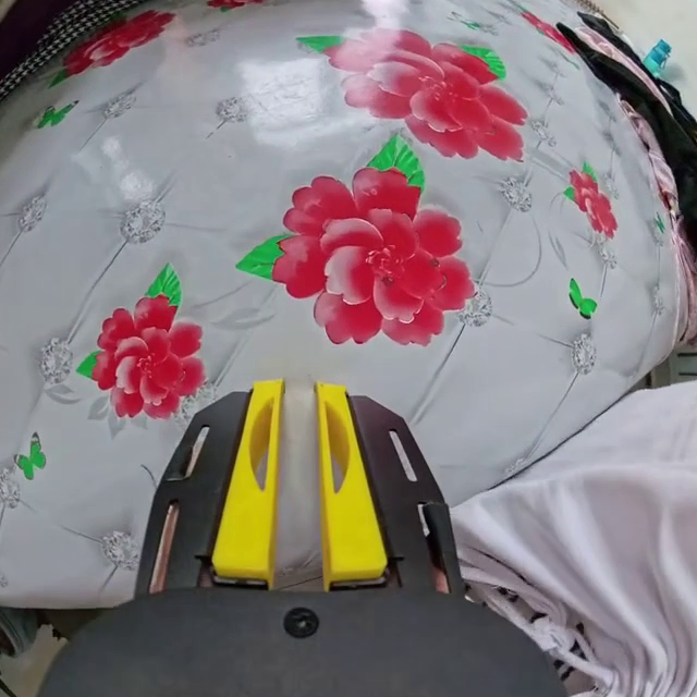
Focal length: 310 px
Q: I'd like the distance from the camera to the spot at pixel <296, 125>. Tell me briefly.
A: Estimated at 19.2 centimetres.
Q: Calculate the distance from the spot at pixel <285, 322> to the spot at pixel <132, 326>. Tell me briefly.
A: ~9.7 centimetres
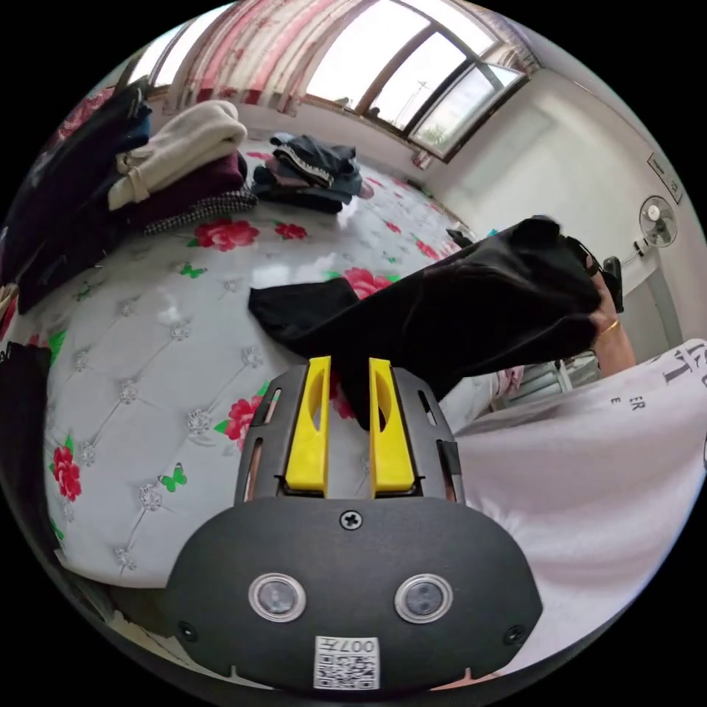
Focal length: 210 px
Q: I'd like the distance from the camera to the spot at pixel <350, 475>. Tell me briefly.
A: Estimated at 24.9 centimetres.
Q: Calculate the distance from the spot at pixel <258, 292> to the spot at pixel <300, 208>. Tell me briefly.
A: ~37.1 centimetres
